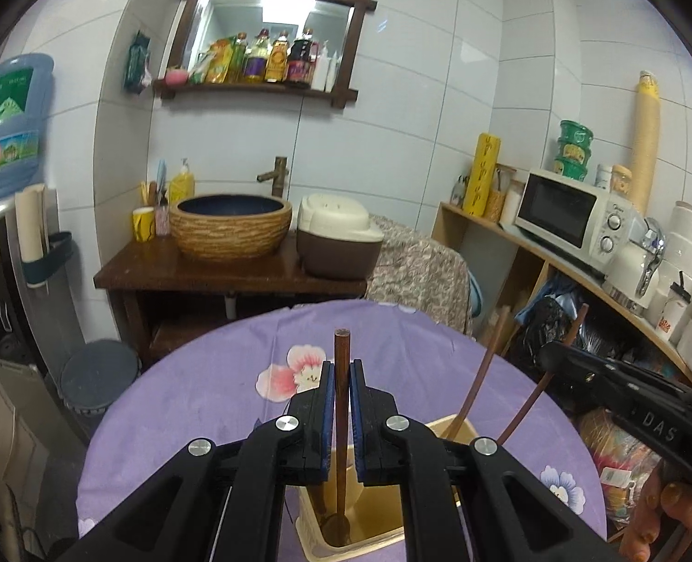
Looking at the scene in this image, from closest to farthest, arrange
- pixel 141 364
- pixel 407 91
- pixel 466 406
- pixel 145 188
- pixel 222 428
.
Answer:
pixel 466 406
pixel 222 428
pixel 141 364
pixel 145 188
pixel 407 91

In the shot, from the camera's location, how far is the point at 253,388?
37.0 centimetres

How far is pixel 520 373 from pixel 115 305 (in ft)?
3.616

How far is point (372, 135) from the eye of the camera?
1.039m

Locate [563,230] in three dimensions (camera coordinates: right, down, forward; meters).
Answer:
(0.713, -0.178, 0.717)

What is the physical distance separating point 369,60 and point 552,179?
0.821 metres

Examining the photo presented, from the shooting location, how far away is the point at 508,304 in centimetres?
107.4

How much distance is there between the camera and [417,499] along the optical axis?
0.047 metres

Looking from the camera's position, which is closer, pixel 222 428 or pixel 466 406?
pixel 466 406

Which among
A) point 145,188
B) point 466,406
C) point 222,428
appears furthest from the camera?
point 145,188

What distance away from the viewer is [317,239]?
67.9 centimetres

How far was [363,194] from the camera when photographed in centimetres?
114.8

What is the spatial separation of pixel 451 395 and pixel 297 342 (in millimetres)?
278

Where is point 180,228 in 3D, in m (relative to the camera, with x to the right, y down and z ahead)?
(-0.432, -0.142, 0.643)

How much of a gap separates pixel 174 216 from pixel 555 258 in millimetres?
1101

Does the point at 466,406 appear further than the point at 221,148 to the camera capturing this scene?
No

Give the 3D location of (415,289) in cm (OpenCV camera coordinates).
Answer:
(20.0, 2.5, 79.9)

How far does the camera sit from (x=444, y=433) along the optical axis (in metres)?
0.198

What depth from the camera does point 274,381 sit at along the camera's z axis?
0.388m

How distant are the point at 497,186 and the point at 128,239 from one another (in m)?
1.445

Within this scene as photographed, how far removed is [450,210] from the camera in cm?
126.5

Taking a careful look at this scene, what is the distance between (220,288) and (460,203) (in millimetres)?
1054

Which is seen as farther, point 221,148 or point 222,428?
point 221,148
